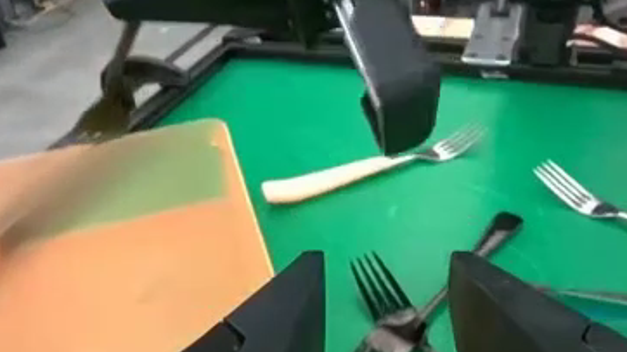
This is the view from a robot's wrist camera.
[request] Sideways and up-down adjustment to point the claw at the amber plastic tray at column 64, row 312 (m)?
[reply] Left: 0.184 meters, then down: 0.148 meters
[request] So if I just push forward from here, do I pass within 0.05 meters of the cream-handled fork at column 297, row 189? Return a boolean.
[reply] False
[request] remaining fingertip advance to the cream-handled fork at column 297, row 189 (m)?
[reply] 0.316 meters
[request] how far away is the amber plastic tray at column 64, row 312 from the camera in this shot
Measure in m.
[reply] 0.358 meters
